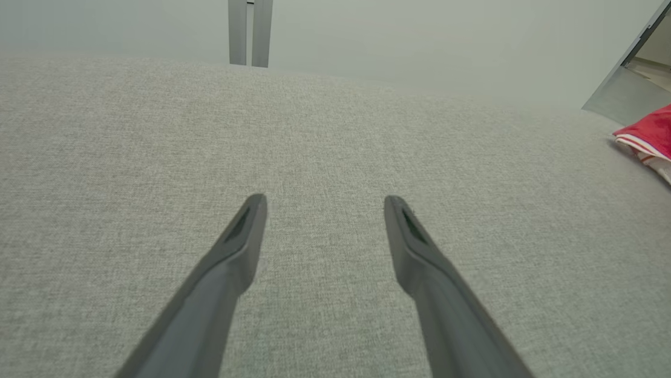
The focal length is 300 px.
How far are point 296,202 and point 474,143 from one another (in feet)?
0.649

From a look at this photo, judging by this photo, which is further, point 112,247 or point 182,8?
point 182,8

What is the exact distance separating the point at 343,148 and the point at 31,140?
214 millimetres

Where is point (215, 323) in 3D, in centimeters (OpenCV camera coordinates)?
(-2.8, 3.1, 6.6)

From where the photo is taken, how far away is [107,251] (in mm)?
133

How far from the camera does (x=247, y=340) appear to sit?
0.124 metres

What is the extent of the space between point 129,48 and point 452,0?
25.89 inches

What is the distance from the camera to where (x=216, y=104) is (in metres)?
0.244

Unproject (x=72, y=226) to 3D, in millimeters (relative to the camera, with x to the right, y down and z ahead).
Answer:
(-134, 19, 138)

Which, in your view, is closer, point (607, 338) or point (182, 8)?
point (607, 338)

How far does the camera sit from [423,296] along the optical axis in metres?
0.076

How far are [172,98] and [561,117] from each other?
1.663 ft

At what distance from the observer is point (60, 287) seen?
4.64 inches

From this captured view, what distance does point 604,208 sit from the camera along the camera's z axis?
262mm

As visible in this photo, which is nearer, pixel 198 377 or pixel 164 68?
pixel 198 377

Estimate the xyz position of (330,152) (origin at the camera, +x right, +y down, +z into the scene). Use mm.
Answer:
(-4, -29, 228)

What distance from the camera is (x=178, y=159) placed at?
18.7 centimetres

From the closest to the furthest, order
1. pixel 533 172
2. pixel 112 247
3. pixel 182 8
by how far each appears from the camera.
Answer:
pixel 112 247 → pixel 533 172 → pixel 182 8

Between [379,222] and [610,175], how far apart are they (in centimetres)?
29.8

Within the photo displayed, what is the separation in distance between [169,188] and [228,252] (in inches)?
4.65

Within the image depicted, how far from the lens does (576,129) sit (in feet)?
1.340

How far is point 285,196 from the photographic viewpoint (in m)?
0.185

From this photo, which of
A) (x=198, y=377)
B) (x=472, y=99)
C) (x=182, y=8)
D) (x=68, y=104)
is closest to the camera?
(x=198, y=377)
